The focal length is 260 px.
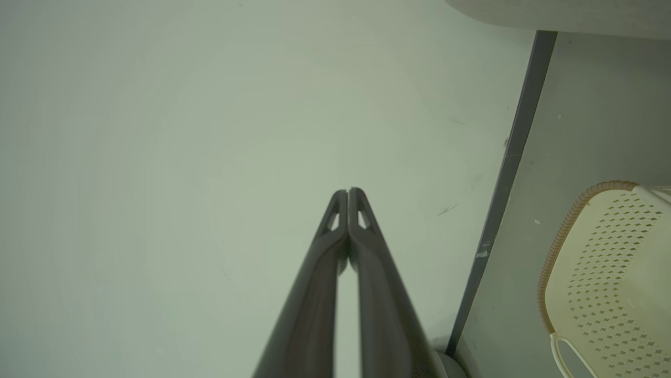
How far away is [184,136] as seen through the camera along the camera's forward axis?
508 millimetres

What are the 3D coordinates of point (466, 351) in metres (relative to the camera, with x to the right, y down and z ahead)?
(0.541, 0.659, 1.039)

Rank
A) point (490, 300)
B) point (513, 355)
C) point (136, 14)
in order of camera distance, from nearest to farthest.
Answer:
point (136, 14), point (513, 355), point (490, 300)

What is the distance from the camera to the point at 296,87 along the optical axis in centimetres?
48.2

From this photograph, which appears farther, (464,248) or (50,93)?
(464,248)

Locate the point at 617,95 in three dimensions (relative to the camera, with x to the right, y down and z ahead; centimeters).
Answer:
(44.7, -14.7, 38.4)

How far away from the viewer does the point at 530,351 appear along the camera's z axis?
2.184 feet

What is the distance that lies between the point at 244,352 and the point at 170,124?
2.981 feet

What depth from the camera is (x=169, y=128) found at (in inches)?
19.53

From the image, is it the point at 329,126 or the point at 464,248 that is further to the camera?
the point at 464,248

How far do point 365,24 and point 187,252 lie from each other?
0.668 meters

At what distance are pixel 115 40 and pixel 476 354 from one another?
1.362 metres

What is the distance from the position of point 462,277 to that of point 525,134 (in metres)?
0.519

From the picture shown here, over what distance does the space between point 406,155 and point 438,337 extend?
3.023 ft

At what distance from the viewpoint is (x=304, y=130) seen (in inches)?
20.91

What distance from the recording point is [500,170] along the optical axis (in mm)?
639

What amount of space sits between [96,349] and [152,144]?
2.963ft

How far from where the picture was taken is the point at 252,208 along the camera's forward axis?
62.7cm

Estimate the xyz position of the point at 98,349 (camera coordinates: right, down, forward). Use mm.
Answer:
(-841, 576, 889)

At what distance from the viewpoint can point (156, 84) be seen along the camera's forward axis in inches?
17.68

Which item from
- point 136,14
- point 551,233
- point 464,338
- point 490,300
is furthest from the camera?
point 464,338

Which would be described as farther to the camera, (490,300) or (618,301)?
(490,300)

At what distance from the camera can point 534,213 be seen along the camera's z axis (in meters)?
0.600
